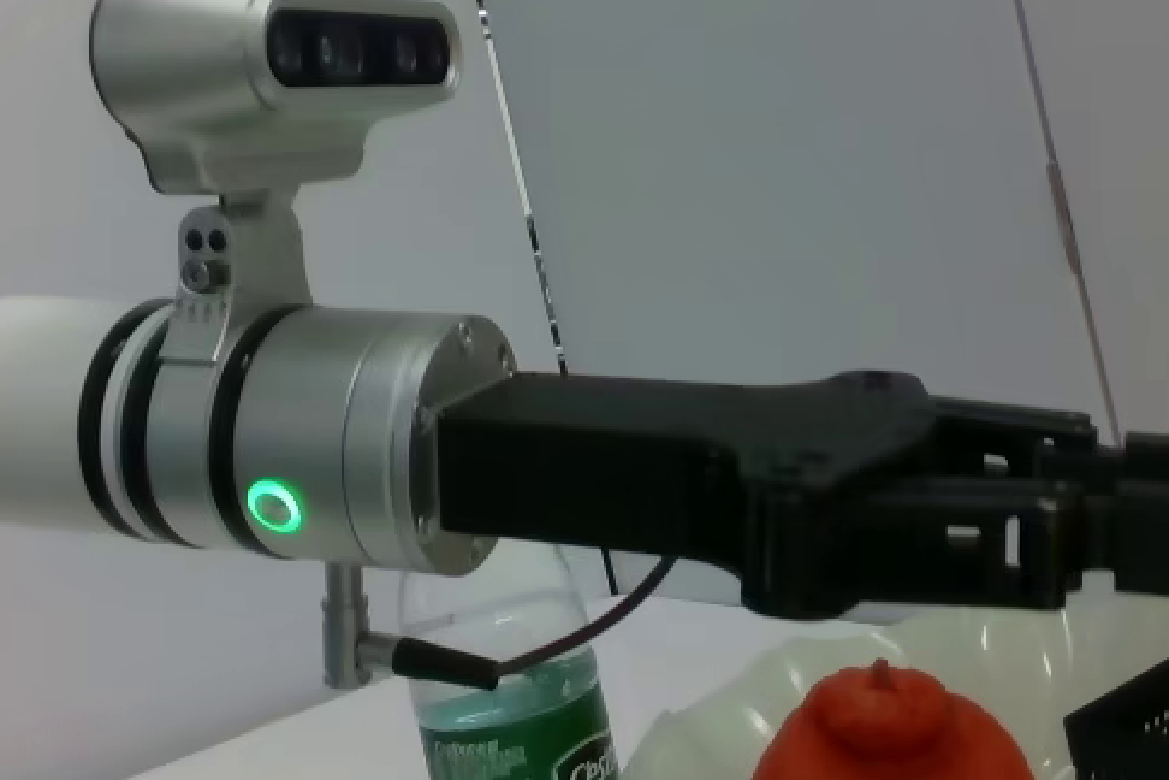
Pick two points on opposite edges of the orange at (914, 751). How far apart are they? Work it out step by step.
True span ~ 7.5 cm
Endpoints: (766, 751), (1021, 751)
Span in pixels = 1021 - 766 = 255 px
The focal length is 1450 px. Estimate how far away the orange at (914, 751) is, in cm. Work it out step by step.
Distance from the camera = focal length * true span / span in pixels = 1450 * 7.5 / 255 = 42.6 cm
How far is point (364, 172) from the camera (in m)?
0.91
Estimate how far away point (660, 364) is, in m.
0.87
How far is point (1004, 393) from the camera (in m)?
0.66
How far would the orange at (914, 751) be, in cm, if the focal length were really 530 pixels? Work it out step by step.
Distance from the camera = focal length * true span / span in pixels = 530 * 7.5 / 255 = 15.6 cm
